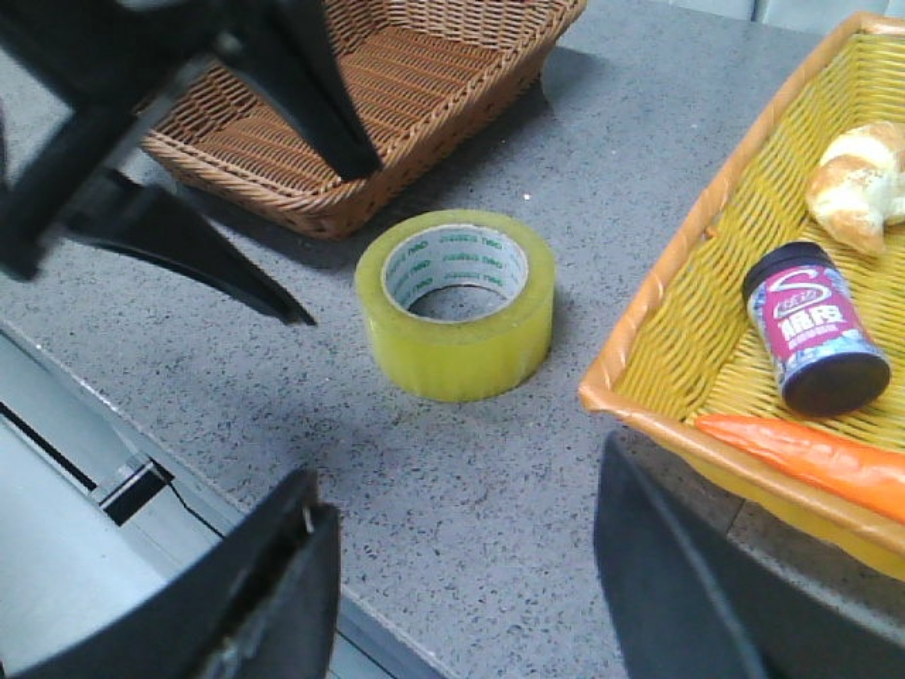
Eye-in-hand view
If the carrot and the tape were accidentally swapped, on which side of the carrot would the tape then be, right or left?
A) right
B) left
A)
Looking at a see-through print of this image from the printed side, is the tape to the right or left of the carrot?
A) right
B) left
B)
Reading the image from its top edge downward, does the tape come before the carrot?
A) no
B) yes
B)
